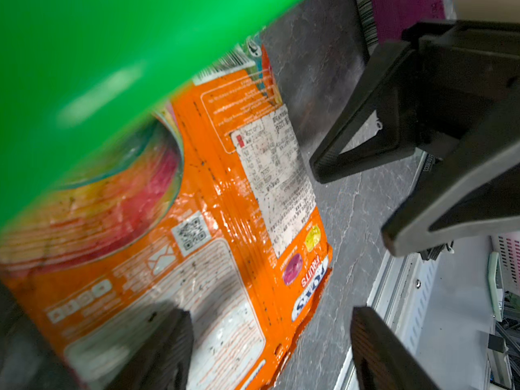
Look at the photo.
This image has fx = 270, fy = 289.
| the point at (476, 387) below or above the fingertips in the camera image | Below. |
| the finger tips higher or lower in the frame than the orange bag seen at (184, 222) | Lower. |
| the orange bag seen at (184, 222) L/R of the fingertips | Left. |
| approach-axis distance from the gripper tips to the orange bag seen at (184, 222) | 2 centimetres. |
